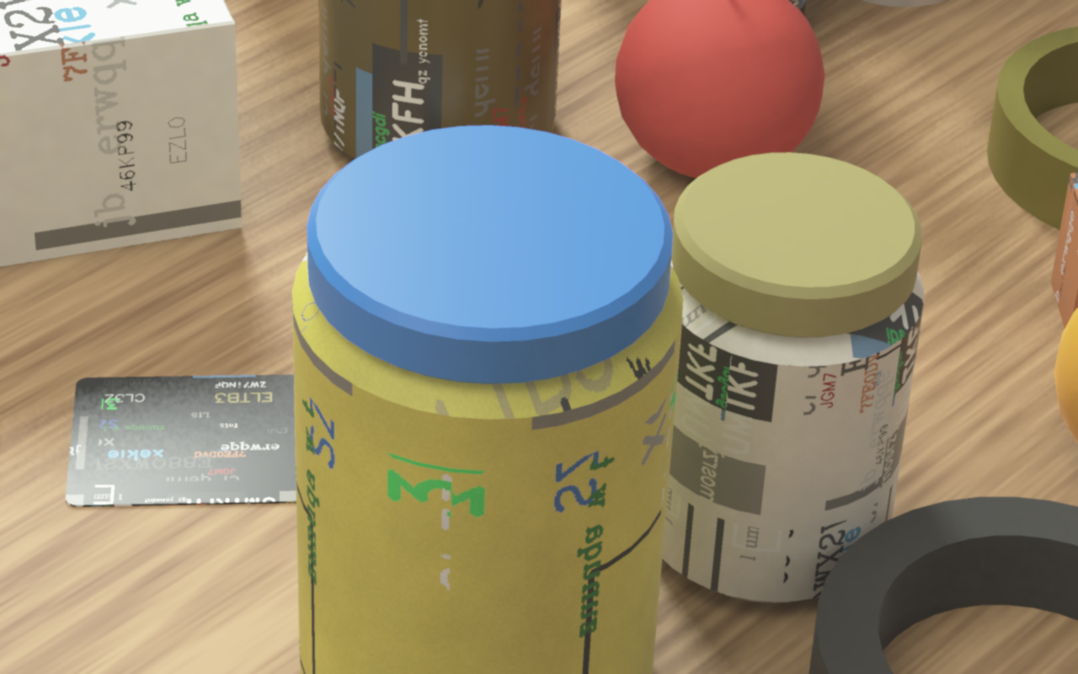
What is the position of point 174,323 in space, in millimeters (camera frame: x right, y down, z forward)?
(-104, -4, 822)

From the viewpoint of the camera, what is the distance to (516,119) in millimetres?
871

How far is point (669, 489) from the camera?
72.6 centimetres

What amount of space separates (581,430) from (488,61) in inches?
10.22

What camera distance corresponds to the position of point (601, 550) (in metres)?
0.640

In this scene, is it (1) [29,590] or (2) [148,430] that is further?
(2) [148,430]

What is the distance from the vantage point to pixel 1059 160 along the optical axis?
86.2 centimetres

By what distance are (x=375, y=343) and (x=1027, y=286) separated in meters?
0.303

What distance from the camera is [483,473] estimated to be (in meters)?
0.614

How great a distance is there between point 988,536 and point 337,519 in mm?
180

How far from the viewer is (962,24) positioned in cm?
96.8

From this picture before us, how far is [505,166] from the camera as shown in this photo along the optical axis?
25.38 inches

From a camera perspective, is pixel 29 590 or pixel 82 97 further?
pixel 82 97

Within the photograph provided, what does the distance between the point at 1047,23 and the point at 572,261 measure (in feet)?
1.314

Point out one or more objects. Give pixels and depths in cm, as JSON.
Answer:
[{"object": "card", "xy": [183, 441], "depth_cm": 77.9}]

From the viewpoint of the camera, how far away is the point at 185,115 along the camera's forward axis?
2.718 ft

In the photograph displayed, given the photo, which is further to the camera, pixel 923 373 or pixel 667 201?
pixel 667 201

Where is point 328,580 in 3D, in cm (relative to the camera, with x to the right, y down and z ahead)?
(-4.8, 5.6, 65.6)
